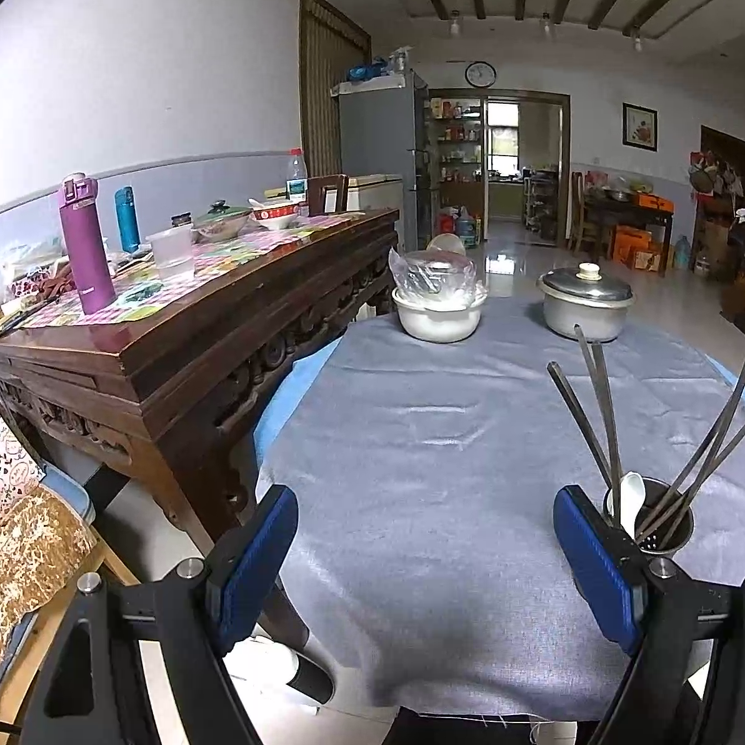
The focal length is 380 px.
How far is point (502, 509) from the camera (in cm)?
38.8
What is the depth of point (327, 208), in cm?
146.1
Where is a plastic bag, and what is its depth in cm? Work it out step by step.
Location: (435, 279)
Edge pixels: (395, 280), (475, 280)
Apparent size = 475 - 395 = 80 px
Physical size: about 14.7 cm
Distance from the camera = focal length * physical size / apparent size = 380 * 14.7 / 80 = 69.8 cm
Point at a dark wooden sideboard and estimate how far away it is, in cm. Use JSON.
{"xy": [157, 397], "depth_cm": 34.5}
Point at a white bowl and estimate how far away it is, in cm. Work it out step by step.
Location: (424, 324)
Edge pixels: (399, 315), (479, 317)
Apparent size = sqrt((479 - 399)^2 + (317 - 315)^2) = 80 px
Physical size: about 15.1 cm
Distance from the camera = focal length * physical size / apparent size = 380 * 15.1 / 80 = 71.7 cm
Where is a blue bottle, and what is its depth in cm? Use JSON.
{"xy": [122, 199], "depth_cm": 76.8}
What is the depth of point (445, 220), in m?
4.164
